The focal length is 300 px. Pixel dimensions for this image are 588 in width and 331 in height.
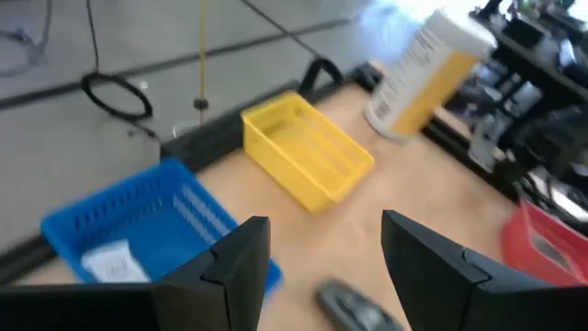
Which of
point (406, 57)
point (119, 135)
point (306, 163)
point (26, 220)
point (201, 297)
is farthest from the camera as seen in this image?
point (119, 135)

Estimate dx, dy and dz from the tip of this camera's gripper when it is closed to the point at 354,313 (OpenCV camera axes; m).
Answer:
(0.045, 0.118, 0.172)

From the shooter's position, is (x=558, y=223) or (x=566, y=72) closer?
(x=558, y=223)

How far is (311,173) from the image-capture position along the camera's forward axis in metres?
0.418

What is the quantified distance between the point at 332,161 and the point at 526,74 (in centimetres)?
84.8

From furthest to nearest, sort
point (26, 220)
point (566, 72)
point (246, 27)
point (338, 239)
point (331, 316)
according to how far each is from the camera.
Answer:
point (246, 27)
point (26, 220)
point (566, 72)
point (338, 239)
point (331, 316)

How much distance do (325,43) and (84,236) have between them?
2.942 m

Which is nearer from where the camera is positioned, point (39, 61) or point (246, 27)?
point (39, 61)

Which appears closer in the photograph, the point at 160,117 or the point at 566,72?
the point at 566,72

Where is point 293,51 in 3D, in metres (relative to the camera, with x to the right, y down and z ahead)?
(-0.024, -0.987, 2.514)

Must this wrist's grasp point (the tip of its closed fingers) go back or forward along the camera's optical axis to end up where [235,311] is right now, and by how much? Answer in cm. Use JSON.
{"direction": "back", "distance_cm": 4.3}

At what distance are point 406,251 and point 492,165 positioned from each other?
633mm

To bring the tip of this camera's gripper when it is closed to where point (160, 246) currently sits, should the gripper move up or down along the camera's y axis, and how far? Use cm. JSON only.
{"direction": "down", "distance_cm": 5.5}

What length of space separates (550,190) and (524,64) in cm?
49.1

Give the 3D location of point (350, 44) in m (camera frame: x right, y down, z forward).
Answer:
(0.559, -1.281, 3.064)

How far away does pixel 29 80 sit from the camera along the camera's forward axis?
1352mm

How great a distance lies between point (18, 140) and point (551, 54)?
191.4cm

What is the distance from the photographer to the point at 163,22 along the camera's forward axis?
82.06 inches

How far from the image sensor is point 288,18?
2.912m

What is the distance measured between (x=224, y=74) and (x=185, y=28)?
540 mm

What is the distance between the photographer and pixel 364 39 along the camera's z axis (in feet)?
10.760

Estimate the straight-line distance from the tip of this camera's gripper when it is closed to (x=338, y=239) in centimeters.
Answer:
27.0

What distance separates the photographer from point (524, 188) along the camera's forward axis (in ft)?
1.951

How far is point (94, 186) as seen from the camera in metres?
1.147

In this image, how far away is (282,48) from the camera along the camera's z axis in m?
2.474

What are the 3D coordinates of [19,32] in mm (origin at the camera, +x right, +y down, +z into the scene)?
(-1418, -697, 1514)

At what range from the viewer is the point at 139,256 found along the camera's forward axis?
0.879ft
